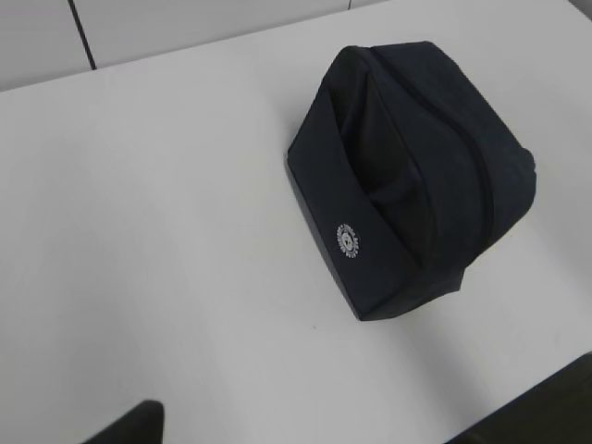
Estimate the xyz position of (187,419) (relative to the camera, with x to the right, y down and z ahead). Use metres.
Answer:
(-0.096, 0.179, 0.392)

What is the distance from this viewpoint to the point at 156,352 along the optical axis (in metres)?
0.41

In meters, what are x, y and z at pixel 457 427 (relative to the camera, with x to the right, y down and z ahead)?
(0.139, 0.192, 0.403)

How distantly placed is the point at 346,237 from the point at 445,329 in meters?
0.13

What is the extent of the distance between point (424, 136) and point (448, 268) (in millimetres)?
102

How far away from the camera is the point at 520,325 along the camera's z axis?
451mm

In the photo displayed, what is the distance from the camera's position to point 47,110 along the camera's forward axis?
0.51 meters

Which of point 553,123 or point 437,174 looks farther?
point 553,123

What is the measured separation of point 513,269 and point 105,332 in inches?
16.04

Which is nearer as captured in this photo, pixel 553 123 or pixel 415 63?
pixel 415 63

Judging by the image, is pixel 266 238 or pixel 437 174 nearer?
pixel 437 174

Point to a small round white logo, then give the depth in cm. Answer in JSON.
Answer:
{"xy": [349, 239], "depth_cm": 41.9}

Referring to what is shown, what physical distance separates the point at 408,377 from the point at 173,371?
0.698 ft

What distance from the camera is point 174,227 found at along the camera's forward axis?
0.47 metres

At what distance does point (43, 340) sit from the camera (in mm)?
412

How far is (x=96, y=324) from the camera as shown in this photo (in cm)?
42.1

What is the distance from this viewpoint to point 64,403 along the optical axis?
1.286ft

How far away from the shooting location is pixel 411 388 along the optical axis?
0.41 meters

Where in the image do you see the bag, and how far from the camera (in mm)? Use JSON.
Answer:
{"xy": [415, 176], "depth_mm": 331}
